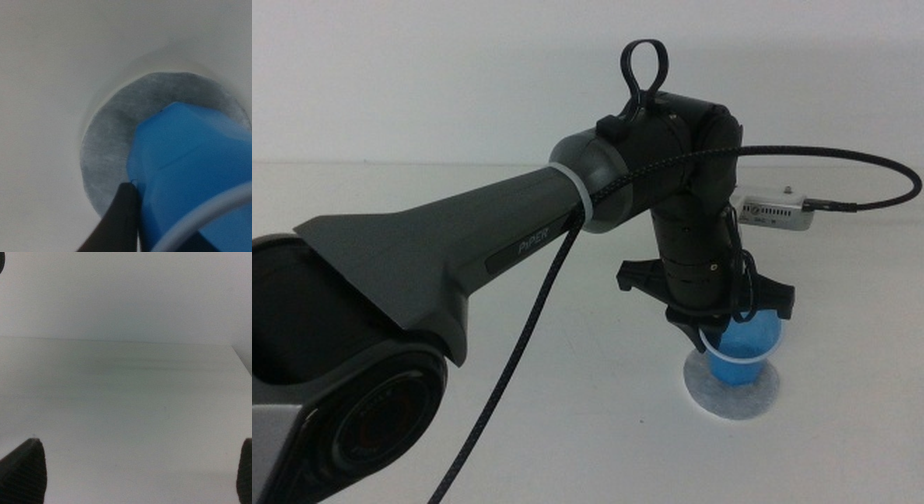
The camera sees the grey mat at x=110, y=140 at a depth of 0.16 m.
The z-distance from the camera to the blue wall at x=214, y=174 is 0.14 m.
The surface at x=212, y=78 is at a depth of 0.16 m.
